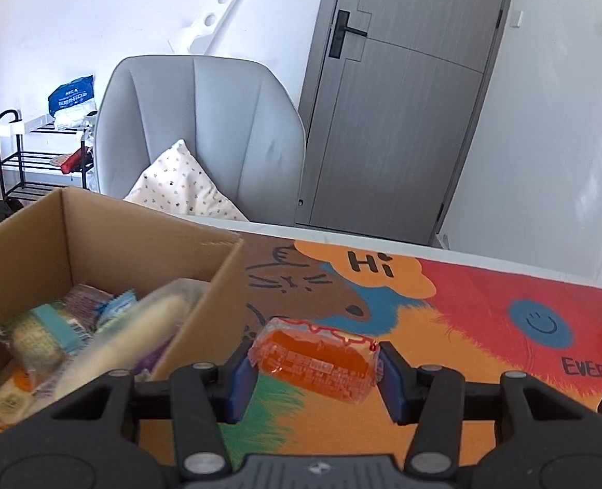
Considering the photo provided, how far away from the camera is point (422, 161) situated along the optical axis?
6.107ft

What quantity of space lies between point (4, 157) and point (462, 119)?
2.54 meters

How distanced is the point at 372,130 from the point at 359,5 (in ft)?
2.00

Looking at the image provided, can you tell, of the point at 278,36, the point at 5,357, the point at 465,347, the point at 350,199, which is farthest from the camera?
the point at 350,199

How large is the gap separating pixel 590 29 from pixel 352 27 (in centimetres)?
102.0

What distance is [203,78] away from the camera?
0.79 meters

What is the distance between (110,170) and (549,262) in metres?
1.26

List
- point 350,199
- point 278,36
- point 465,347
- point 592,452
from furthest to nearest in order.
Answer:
point 350,199
point 278,36
point 465,347
point 592,452

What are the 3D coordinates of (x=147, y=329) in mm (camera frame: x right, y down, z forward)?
(-80, 43, 186)

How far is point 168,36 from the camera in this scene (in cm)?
154.7

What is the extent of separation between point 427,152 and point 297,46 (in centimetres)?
81.9

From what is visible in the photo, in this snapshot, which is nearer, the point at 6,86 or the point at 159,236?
the point at 159,236

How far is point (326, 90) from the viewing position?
66.46 inches

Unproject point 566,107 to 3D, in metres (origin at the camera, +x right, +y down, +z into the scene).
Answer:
(0.908, -0.487, 1.043)

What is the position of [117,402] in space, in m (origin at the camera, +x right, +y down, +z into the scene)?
(-0.044, 0.036, 0.078)

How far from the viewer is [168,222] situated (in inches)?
9.44

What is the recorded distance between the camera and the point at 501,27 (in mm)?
1466

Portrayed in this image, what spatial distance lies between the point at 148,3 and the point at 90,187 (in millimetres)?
962

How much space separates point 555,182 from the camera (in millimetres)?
1097

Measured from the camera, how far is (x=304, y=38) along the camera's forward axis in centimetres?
157.0

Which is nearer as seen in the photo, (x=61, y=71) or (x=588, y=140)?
(x=588, y=140)

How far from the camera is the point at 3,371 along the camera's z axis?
201 millimetres
